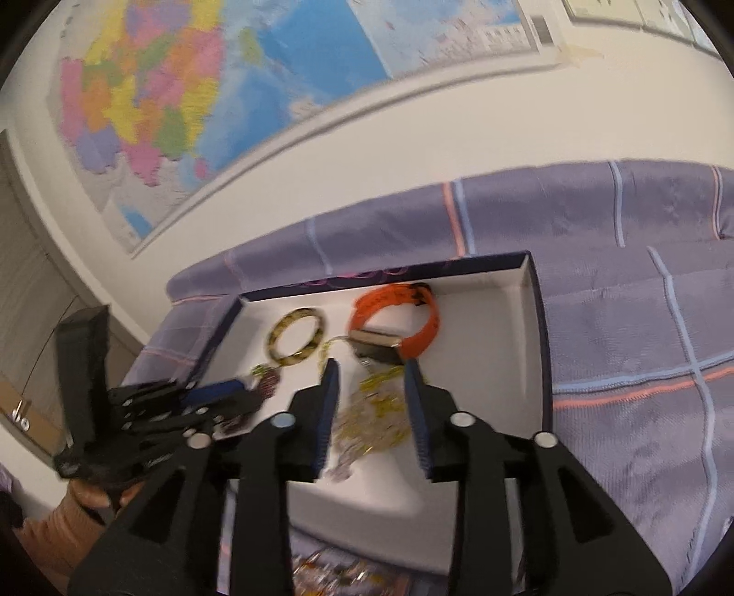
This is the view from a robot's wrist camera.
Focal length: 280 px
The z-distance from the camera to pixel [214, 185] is 330 mm.
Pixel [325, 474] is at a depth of 149 mm.
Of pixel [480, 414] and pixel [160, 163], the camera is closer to pixel [480, 414].
